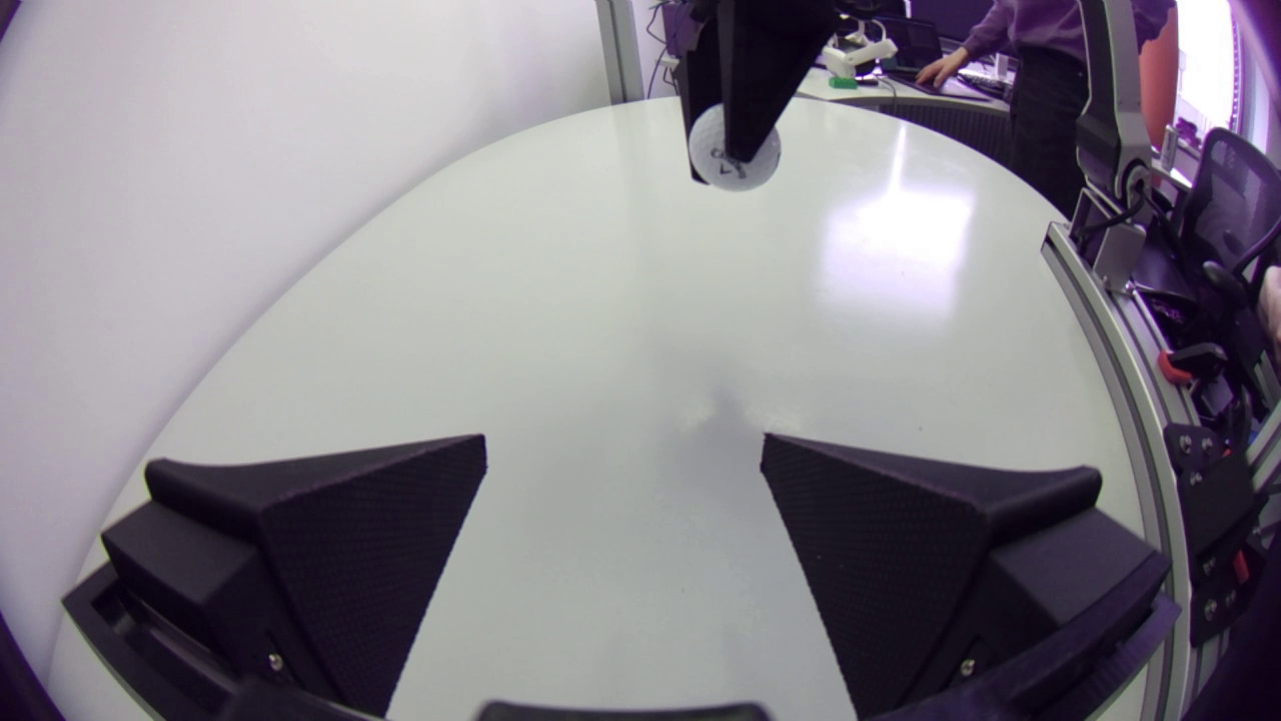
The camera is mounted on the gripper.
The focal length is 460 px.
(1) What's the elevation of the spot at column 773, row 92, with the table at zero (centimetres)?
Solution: 17.3 centimeters
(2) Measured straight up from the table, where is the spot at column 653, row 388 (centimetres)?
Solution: 0.0 centimeters
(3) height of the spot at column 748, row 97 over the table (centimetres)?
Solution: 17.1 centimeters
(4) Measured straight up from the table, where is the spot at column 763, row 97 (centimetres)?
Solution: 17.1 centimeters
